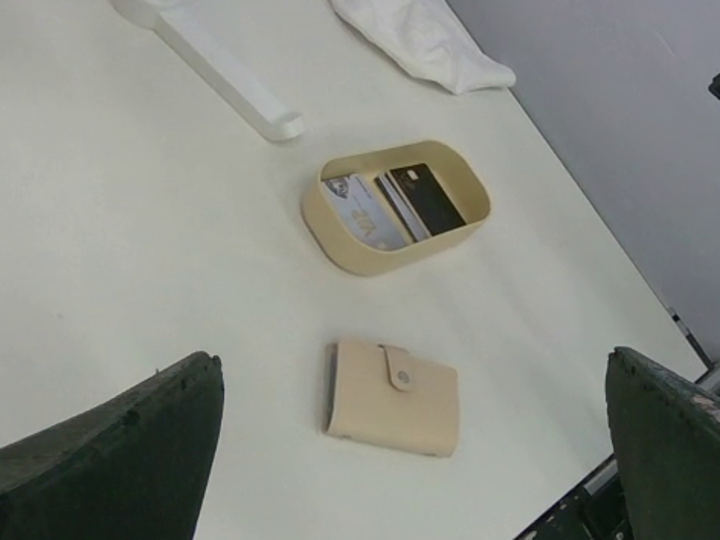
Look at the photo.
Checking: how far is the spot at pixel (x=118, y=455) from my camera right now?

0.099 metres

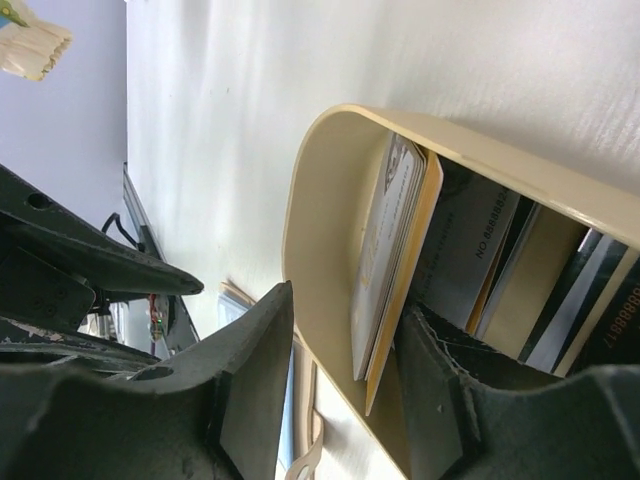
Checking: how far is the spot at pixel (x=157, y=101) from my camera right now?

0.569 metres

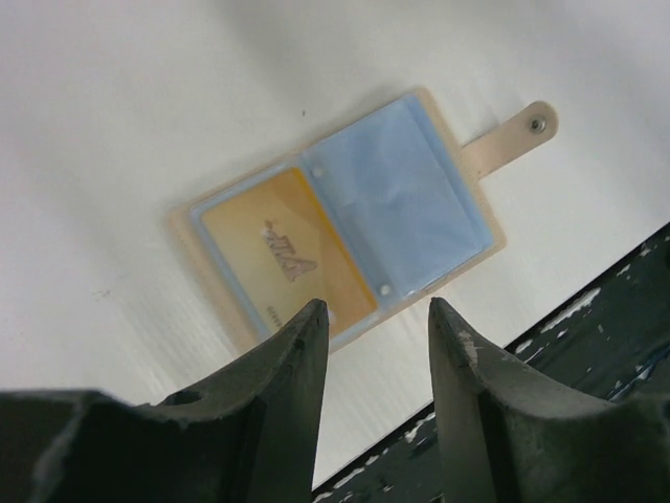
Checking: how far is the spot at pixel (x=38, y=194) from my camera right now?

0.229 metres

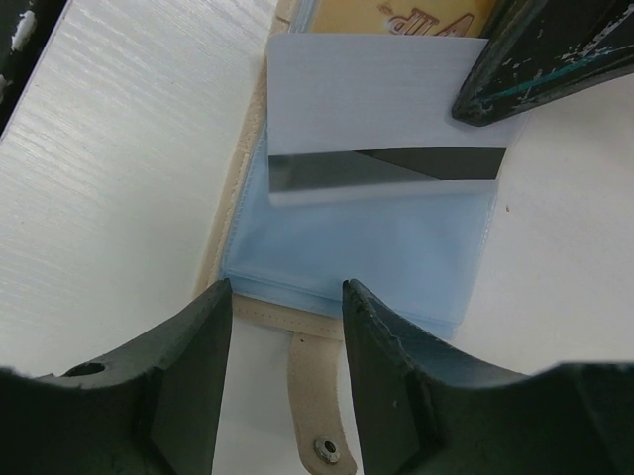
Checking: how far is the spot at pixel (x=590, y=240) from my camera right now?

0.203 metres

